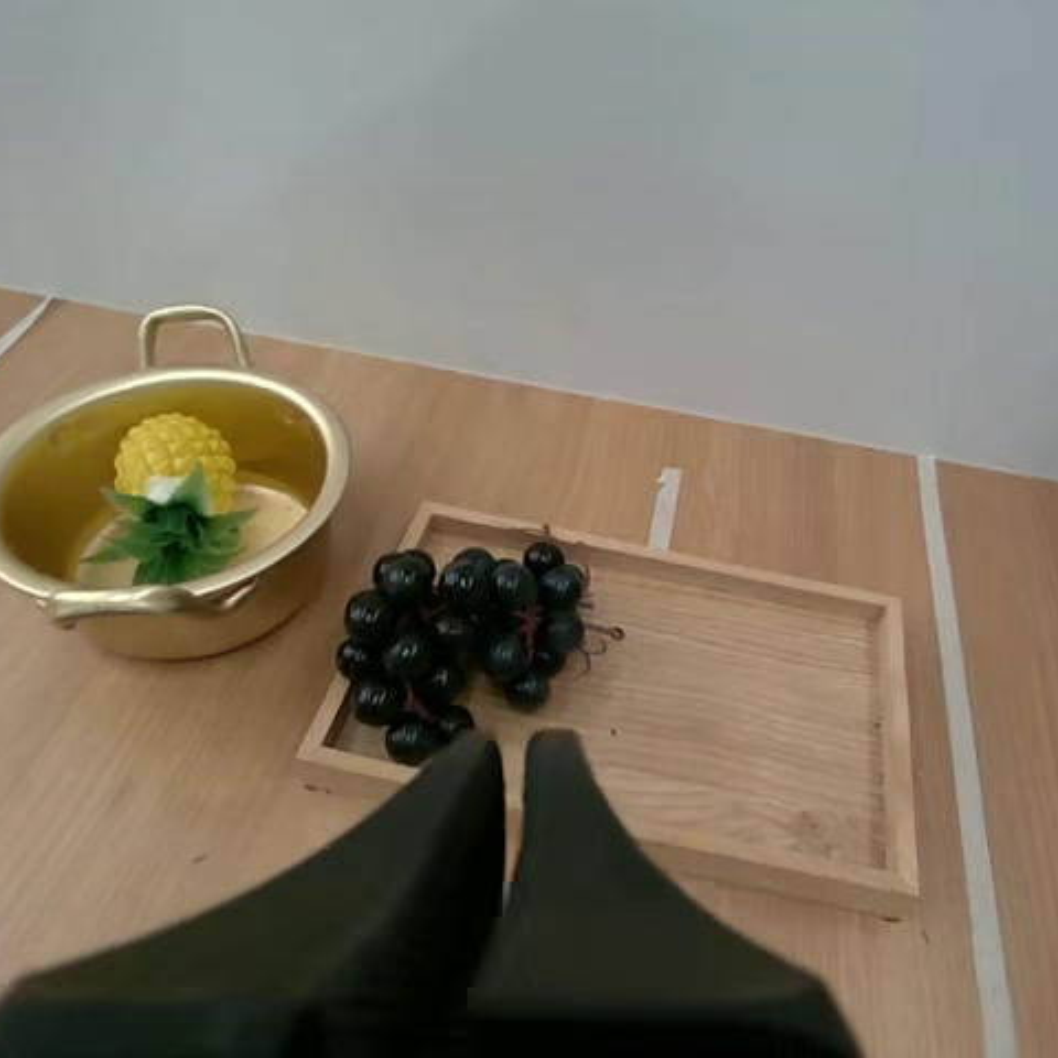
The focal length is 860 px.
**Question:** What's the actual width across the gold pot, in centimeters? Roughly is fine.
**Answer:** 16cm

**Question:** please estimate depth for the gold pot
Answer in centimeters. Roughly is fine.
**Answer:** 41cm

